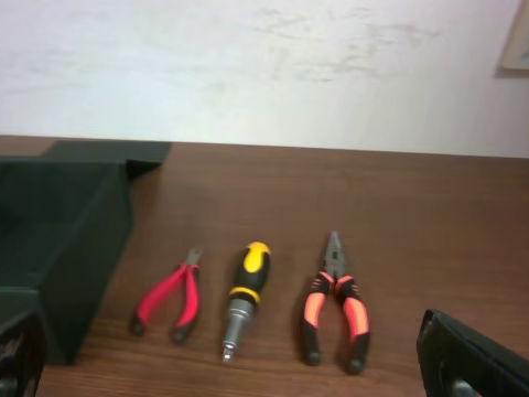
How far to the left or right of where the gripper is pointing is the pliers at (331, 279) in metres? Answer in a sentence. Centering the tool tip on the pliers at (331, 279) calls for a sideways translation of 0.085 metres to the right.
Robot, how far forward along the gripper's axis is the pliers at (331, 279) from your fingertips in metres? Answer in a sentence. Measured along the approach axis, the fingertips are short of the pliers at (331, 279) by 0.191 metres.
